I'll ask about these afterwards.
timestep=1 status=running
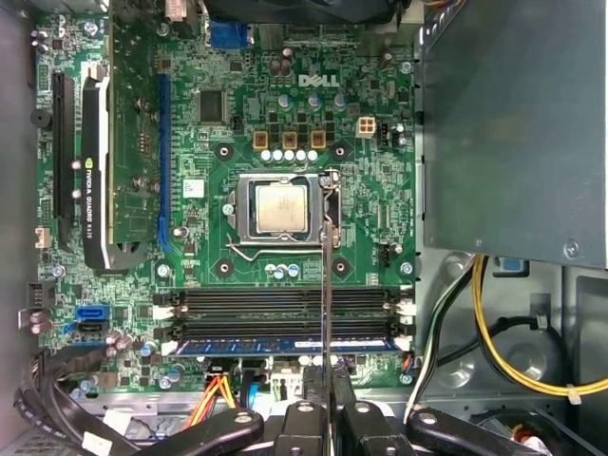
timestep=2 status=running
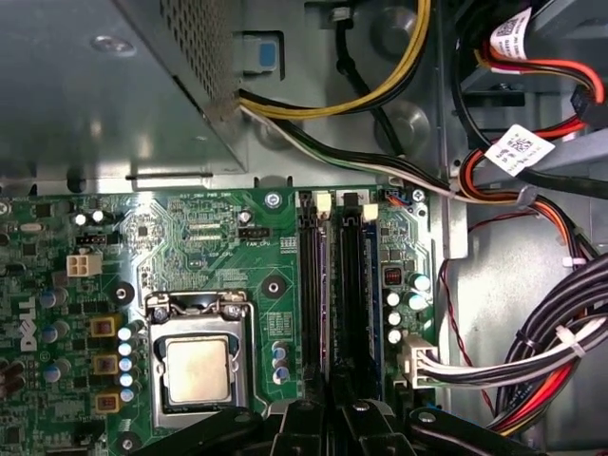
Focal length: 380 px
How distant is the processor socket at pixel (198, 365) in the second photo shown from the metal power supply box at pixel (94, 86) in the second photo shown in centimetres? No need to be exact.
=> 14
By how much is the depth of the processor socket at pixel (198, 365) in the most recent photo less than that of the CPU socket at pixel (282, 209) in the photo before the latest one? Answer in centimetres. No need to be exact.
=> 6
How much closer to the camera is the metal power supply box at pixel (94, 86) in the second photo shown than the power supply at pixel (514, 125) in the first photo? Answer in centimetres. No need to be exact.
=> 8
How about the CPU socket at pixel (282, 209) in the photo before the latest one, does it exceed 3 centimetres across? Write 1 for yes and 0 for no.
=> 1
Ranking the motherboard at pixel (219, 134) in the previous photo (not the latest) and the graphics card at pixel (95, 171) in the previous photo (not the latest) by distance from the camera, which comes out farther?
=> motherboard
